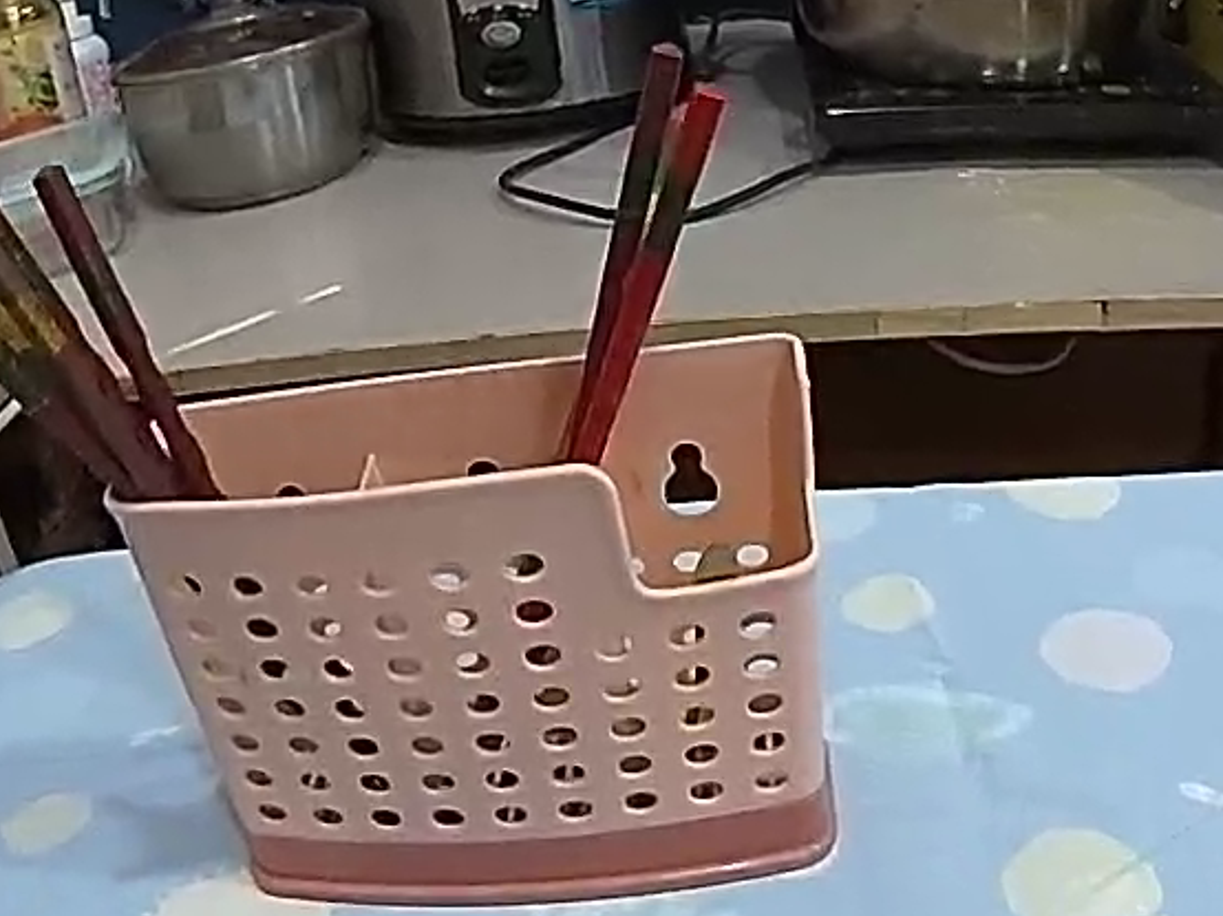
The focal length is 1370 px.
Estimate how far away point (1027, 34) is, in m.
0.767
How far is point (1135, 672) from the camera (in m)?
0.449
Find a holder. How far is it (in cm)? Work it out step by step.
Pixel: (508, 638)
Edge pixels: (179, 674), (817, 600)
Size in pixels = sqrt((817 - 179)**2 + (674 - 600)**2) = 642 px
Real size ~ 17.9 cm
Depth = focal length * real size / size in pixels = 1370 * 17.9 / 642 = 38.2 cm
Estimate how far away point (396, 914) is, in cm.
40.9
